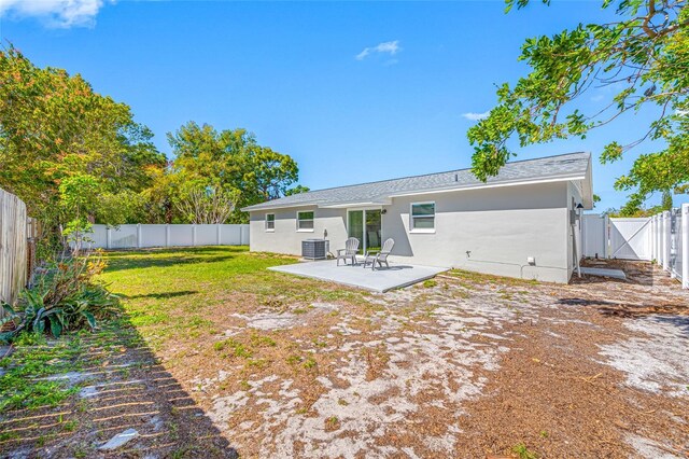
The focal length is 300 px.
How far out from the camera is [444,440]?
7.14ft

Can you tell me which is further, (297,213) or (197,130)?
(197,130)

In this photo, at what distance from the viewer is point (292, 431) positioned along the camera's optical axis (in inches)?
89.9

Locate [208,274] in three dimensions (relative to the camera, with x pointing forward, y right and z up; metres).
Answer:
(9.88, -4.44, -1.46)

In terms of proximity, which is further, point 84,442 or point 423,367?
point 423,367

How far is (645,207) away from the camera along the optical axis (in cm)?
2503

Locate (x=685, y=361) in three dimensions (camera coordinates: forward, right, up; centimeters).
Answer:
(344, 386, -150)

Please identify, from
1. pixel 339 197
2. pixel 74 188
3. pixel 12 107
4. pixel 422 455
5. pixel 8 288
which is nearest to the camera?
pixel 422 455

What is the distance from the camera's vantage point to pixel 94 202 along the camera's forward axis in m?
9.87

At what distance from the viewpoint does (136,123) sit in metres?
24.5

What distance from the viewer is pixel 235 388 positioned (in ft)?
9.49

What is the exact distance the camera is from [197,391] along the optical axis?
286 cm

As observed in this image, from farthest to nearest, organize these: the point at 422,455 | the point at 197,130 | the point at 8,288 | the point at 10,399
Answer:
the point at 197,130 → the point at 8,288 → the point at 10,399 → the point at 422,455

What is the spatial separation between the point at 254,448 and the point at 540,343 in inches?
147

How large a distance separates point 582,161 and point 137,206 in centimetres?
2397

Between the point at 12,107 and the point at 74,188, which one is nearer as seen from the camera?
the point at 74,188

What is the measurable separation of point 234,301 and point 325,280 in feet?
9.11

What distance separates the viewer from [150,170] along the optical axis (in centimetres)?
2477

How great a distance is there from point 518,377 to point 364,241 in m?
9.29

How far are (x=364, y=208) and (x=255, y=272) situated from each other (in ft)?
15.9

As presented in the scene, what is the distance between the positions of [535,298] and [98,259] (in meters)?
8.70

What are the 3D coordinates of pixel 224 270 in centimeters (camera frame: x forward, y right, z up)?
(1052, -417, -144)

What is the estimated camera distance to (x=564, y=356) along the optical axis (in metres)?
3.60
